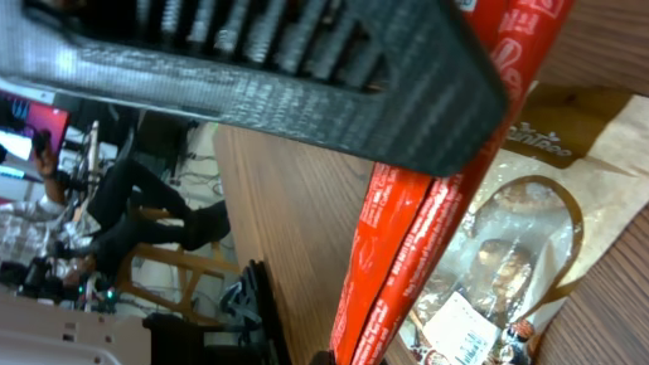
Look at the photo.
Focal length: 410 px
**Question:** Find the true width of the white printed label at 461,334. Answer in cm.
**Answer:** 4.4 centimeters

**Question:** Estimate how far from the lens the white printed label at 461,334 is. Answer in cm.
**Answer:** 26.6 centimeters

